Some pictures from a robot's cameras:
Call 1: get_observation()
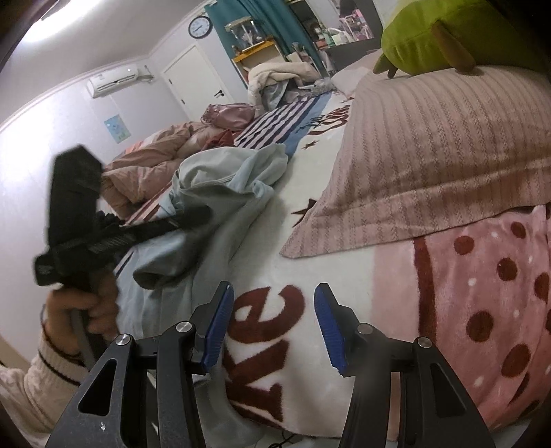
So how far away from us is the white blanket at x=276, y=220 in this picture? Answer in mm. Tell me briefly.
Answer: Roughly 258 millimetres.
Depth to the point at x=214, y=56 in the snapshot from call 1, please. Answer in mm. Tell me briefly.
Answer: 2299 millimetres.
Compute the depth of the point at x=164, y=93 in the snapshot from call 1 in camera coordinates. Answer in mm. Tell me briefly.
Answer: 2762 millimetres from the camera.
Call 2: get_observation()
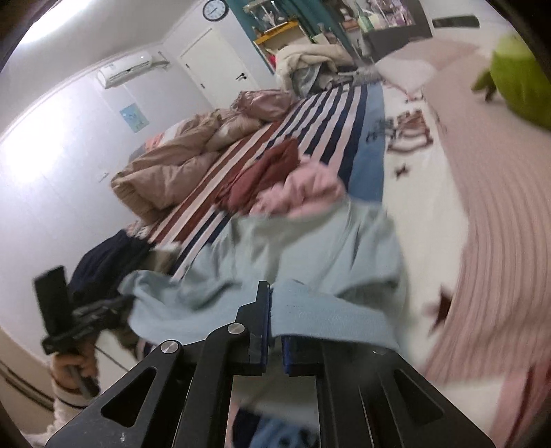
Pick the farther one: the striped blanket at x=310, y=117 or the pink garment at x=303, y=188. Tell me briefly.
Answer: The striped blanket.
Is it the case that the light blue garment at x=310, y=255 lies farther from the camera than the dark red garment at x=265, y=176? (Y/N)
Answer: N.
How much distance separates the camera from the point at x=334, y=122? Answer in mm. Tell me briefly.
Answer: It's about 595 millimetres away.
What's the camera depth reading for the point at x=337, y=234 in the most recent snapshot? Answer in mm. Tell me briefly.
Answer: 267 millimetres.
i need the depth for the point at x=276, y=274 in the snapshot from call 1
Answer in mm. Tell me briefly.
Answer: Roughly 189 millimetres from the viewpoint.
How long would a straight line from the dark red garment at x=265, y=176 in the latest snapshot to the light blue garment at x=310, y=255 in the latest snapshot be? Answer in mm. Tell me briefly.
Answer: About 161 millimetres apart.
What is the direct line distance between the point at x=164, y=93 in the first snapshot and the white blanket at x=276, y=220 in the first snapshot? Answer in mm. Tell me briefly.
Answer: About 3961 millimetres.
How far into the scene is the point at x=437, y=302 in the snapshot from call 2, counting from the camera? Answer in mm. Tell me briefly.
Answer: It's roughly 150 millimetres from the lens.
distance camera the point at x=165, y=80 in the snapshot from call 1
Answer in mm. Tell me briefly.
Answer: I'd estimate 2700 millimetres.
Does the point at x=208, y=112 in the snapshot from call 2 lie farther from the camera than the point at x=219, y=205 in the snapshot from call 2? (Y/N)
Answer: Y.
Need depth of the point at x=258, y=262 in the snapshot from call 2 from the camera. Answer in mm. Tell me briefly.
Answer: Approximately 301 millimetres.
